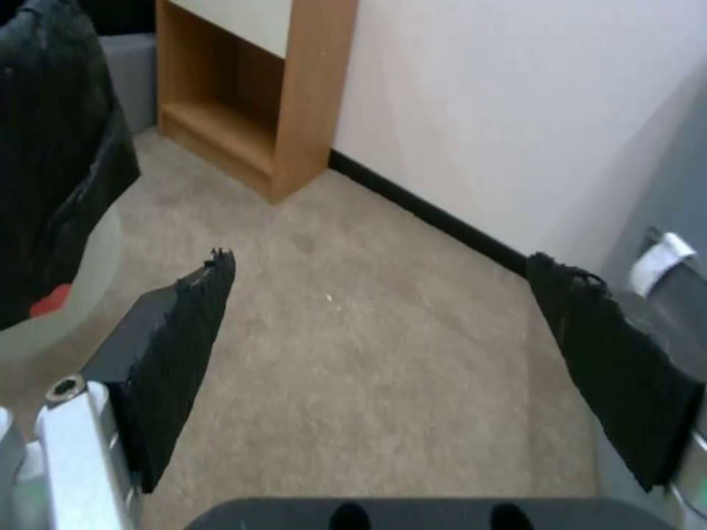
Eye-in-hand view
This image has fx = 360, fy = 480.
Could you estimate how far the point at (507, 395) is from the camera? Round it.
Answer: 71 centimetres
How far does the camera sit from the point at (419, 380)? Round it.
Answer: 67 centimetres
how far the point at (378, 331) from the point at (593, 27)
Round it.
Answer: 73 centimetres
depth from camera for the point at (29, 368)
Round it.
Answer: 48 centimetres
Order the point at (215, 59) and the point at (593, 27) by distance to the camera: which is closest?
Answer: the point at (593, 27)
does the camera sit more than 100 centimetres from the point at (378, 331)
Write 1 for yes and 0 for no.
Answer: 0
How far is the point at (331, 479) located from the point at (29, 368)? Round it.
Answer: 42 centimetres
